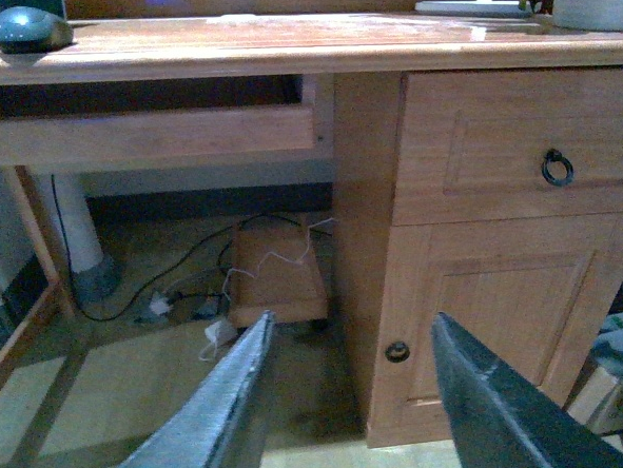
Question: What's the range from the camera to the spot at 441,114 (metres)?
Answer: 0.46 metres.

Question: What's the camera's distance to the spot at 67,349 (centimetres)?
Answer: 106 centimetres.

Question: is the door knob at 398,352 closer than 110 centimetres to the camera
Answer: Yep.

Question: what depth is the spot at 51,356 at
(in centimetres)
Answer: 104 centimetres.

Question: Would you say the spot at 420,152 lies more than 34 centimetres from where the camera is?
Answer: Yep.

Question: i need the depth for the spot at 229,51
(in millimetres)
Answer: 392 millimetres.

